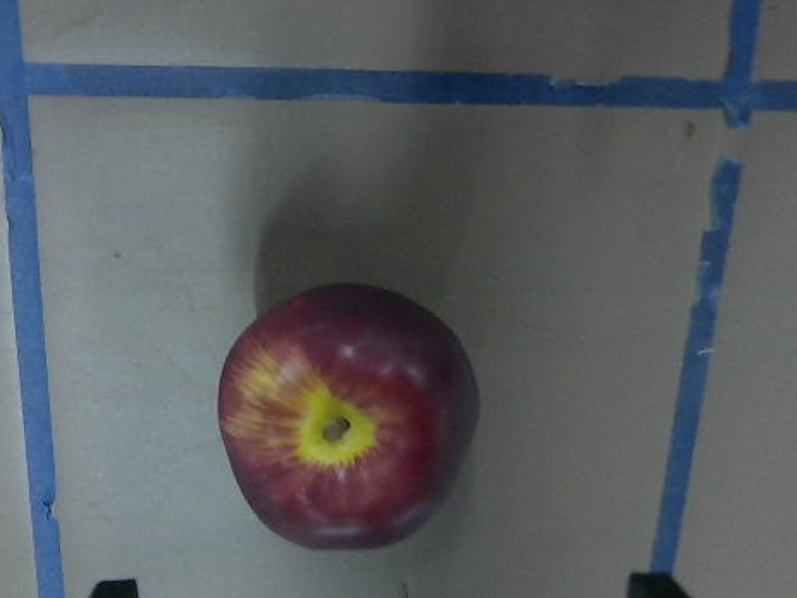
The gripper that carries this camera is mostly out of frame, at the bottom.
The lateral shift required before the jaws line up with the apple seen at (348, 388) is 0.4 centimeters left.
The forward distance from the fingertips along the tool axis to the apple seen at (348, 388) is 5.5 centimeters.
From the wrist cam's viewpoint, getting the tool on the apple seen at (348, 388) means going up.
